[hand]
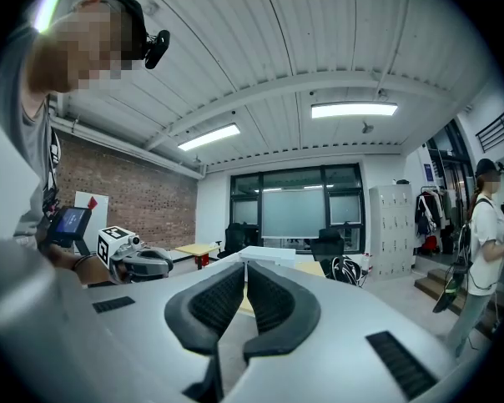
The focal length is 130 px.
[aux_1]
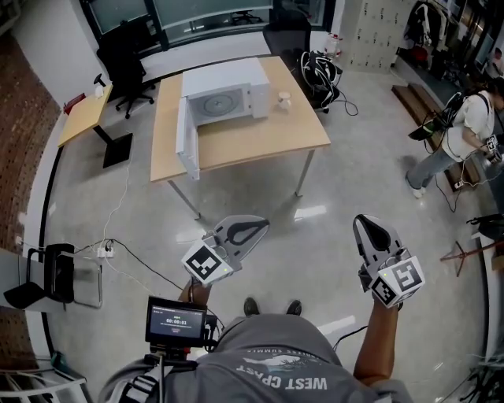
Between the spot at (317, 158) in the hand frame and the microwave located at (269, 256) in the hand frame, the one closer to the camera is the microwave located at (269, 256) in the hand frame.
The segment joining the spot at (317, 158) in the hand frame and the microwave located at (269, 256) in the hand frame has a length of 8.9 ft.
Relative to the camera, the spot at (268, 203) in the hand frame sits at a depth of 11.4 ft.
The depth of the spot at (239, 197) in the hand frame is 12.3 ft.
